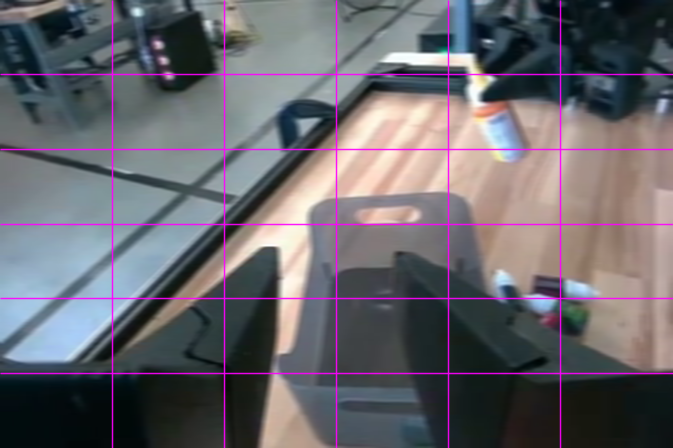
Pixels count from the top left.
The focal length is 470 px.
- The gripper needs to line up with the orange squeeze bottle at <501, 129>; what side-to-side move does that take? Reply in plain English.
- The lateral offset of the orange squeeze bottle at <501, 129> from the gripper fingertips is 173 mm to the right.
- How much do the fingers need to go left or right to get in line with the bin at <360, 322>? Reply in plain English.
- Taken left-right from the claw, the bin at <360, 322> is located 40 mm to the right.
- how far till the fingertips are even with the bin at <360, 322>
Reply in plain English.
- For the fingertips to be even with the bin at <360, 322>, the arm must advance 252 mm.
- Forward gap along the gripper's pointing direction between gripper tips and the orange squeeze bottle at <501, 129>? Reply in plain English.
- The forward offset of the orange squeeze bottle at <501, 129> from the gripper's fingertips along the tool axis is 332 mm.
